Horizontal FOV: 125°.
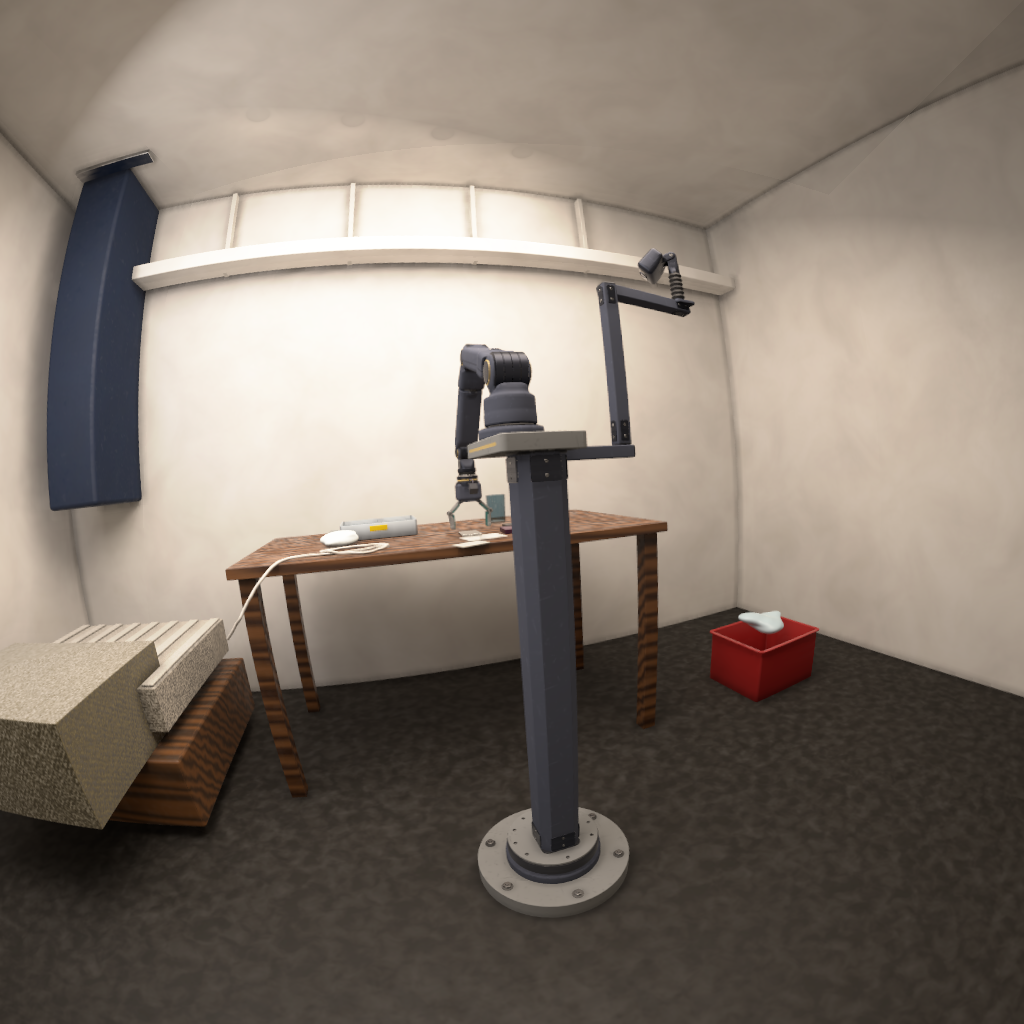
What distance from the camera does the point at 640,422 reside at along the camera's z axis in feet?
7.852

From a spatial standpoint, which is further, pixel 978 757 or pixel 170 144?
pixel 170 144

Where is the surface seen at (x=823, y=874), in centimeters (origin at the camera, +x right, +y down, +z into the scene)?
(71.0, 82.6, 67.2)

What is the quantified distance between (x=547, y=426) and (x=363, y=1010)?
225.0 cm

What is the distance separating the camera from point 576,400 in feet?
7.467

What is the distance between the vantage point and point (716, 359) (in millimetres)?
2535

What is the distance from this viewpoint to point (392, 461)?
2032mm

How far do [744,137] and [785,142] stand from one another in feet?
0.719

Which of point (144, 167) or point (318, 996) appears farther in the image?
point (144, 167)

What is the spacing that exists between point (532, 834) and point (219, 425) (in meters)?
1.962

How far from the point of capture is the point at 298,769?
3.791 feet

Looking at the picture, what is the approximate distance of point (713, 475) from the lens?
2565 millimetres

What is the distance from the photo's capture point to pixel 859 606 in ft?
5.925

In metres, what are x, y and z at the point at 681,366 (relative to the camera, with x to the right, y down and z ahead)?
(0.961, -0.825, 2.458)

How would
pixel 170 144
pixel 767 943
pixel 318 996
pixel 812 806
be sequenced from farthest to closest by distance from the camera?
pixel 170 144, pixel 812 806, pixel 767 943, pixel 318 996

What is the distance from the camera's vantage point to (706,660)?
2001mm

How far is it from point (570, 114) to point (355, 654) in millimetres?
2592

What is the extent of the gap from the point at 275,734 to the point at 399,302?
1.833m

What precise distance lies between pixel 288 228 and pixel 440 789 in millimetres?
2425

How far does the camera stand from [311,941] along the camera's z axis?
24.79 inches

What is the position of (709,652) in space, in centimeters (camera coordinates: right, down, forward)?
(96.5, 68.7, 208.6)

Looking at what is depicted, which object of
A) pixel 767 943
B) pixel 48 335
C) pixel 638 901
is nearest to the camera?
pixel 767 943

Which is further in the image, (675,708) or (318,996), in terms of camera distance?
(675,708)
